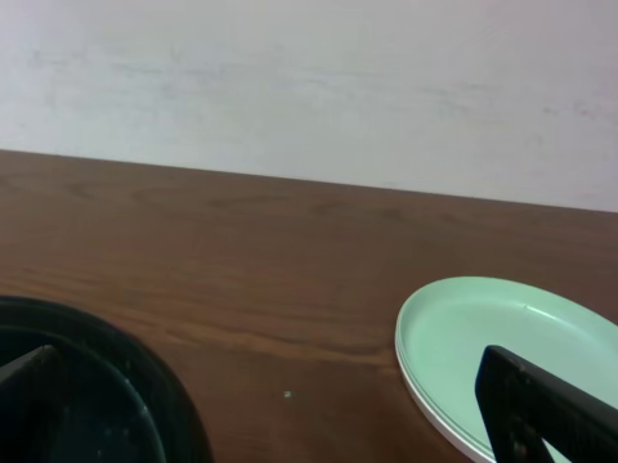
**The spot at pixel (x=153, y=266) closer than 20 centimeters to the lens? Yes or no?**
no

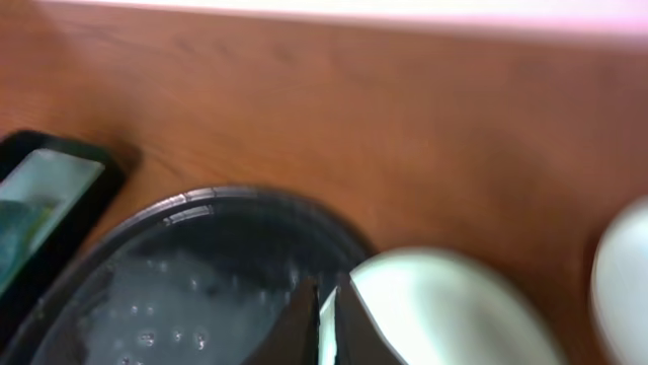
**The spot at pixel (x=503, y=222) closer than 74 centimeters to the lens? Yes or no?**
yes

